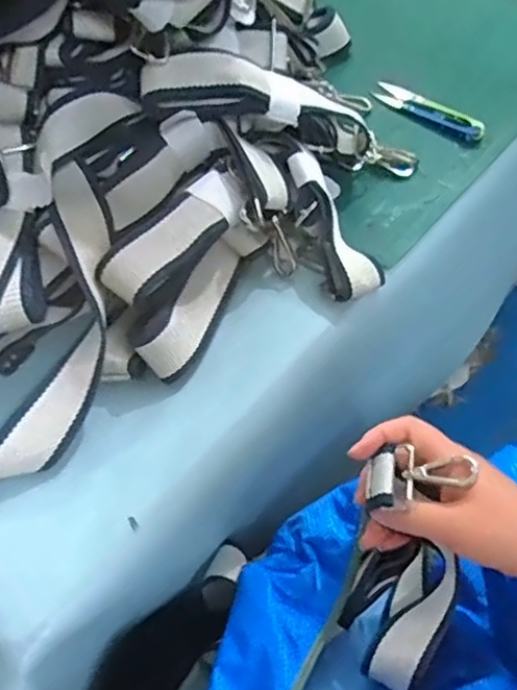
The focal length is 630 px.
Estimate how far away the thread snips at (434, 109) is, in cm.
57.8
